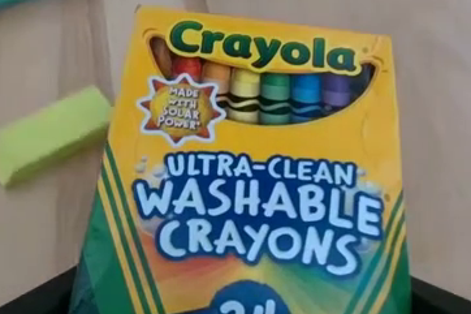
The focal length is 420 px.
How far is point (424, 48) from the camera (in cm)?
14.9
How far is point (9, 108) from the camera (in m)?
0.132
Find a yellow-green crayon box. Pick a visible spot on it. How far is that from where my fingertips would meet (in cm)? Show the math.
Where the fingertips would meet: pixel (226, 279), depth ~ 10.9 cm
Yellow-green crayon box: pixel (240, 302), depth ~ 8.2 cm
Forward = object depth - fingertip depth = 8.2 - 10.9 = -2.7 cm
Right of the fingertips ~ 0.0 cm
Down from the fingertips ~ 0.0 cm
Total distance = sqrt(forward**2 + right**2 + down**2) = sqrt((-2.7)**2 + 0.0**2 + 0.0**2) = 2.7 cm
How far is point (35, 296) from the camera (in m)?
0.084
